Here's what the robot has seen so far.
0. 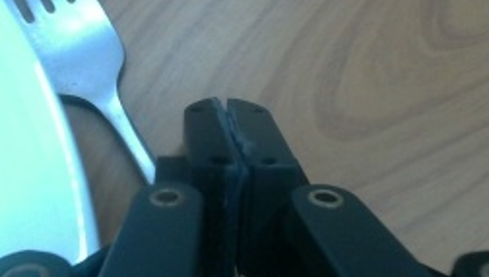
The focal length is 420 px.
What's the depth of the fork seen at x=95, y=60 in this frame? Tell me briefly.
I'd estimate 0.104 m.
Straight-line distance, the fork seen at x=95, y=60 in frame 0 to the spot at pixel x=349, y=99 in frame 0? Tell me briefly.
Around 0.070 m, point to point.
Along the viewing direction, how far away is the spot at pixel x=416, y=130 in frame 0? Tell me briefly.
I'd say 0.129 m.
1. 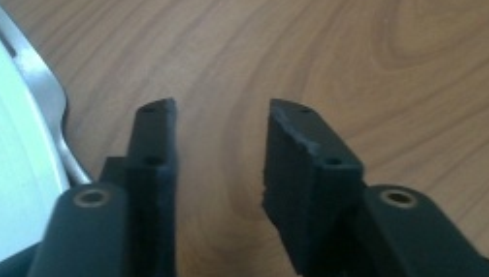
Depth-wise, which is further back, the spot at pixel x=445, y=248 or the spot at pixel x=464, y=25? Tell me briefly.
It's the spot at pixel x=464, y=25.
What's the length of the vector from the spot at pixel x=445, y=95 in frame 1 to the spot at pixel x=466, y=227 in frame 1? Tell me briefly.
Just about 0.044 m.
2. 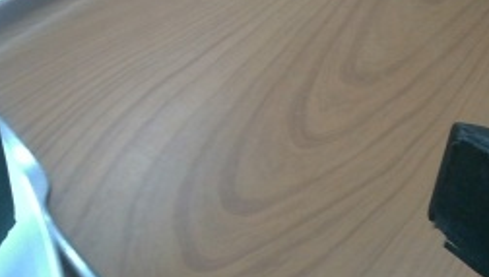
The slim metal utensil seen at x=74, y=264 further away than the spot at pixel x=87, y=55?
no
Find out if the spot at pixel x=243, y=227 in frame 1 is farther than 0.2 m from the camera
no
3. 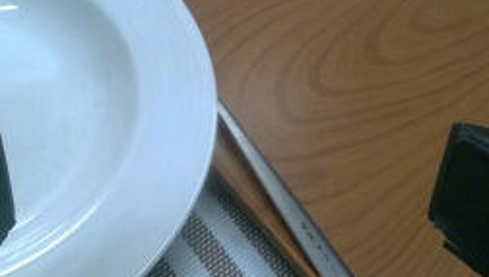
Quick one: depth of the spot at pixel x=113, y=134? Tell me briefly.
It's about 0.164 m away.
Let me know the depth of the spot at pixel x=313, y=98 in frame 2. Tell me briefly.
The spot at pixel x=313, y=98 in frame 2 sits about 0.199 m away.
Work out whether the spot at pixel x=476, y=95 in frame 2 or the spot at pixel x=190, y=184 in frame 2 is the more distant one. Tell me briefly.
The spot at pixel x=476, y=95 in frame 2 is further.
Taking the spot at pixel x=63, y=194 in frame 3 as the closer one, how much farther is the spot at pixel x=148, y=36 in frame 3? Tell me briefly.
About 0.027 m.
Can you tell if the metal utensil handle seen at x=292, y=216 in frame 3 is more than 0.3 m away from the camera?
no
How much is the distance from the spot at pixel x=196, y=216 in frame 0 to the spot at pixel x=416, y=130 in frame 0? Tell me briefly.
About 0.082 m apart.
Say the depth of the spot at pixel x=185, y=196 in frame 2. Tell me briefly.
It's about 0.156 m away.
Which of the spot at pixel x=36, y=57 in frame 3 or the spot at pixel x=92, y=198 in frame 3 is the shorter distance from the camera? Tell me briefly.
That would be the spot at pixel x=92, y=198 in frame 3.
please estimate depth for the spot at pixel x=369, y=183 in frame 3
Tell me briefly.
The camera is 0.205 m from the spot at pixel x=369, y=183 in frame 3.
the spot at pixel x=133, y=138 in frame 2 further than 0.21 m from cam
no
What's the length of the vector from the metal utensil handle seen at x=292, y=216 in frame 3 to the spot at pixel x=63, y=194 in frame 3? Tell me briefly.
approx 0.094 m
